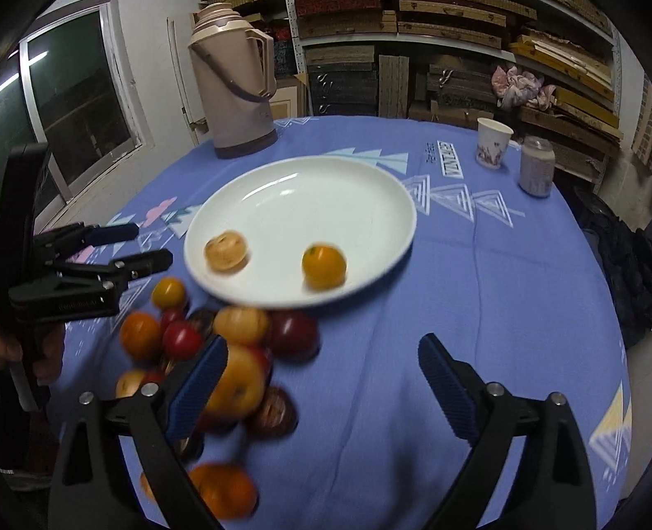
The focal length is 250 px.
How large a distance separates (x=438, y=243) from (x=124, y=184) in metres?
1.50

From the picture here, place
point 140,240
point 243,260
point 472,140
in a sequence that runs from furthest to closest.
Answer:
point 472,140 → point 140,240 → point 243,260

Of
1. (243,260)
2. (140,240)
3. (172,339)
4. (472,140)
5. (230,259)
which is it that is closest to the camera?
(172,339)

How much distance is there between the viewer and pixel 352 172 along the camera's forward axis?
0.33 metres

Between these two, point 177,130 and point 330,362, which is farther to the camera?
point 177,130

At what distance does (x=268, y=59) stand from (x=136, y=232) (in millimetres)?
434

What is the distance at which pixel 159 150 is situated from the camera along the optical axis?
115.0 cm

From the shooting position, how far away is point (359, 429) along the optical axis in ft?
0.48

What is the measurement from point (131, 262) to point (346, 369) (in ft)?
0.58

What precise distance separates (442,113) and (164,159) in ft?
5.25

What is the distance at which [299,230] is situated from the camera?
0.944ft

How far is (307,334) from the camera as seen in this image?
0.17 m

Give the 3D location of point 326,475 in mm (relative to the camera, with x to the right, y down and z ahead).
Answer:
(1, 138, 124)

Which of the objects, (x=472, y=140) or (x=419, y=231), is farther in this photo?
(x=472, y=140)

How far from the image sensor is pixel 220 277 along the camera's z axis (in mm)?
242

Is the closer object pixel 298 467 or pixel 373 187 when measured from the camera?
pixel 298 467

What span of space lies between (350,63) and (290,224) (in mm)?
1287

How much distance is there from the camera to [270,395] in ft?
0.49

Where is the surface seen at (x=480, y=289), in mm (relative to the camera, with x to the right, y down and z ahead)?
(149, 23, 211)

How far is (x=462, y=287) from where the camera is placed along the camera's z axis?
215 millimetres

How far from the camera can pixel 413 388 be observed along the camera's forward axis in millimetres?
161

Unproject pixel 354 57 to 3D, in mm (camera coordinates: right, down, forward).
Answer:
(155, -1108, 1012)

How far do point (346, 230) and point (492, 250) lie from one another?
17.1 centimetres
